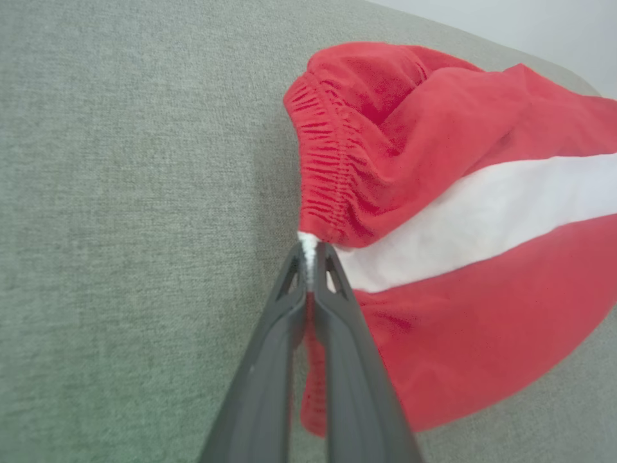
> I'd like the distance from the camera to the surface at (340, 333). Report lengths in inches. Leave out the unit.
2.8
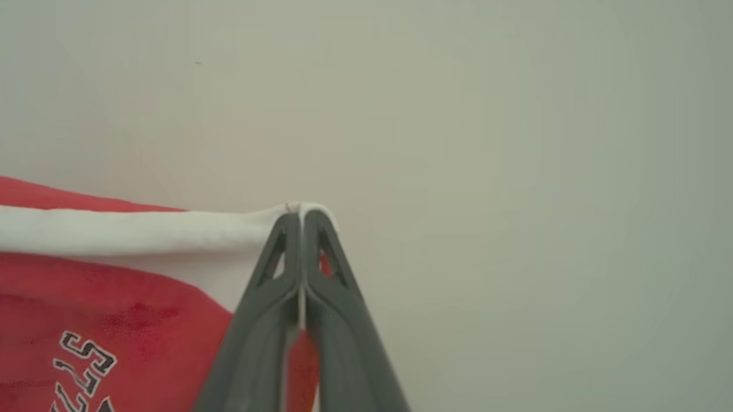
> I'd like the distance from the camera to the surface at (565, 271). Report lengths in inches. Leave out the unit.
11.1
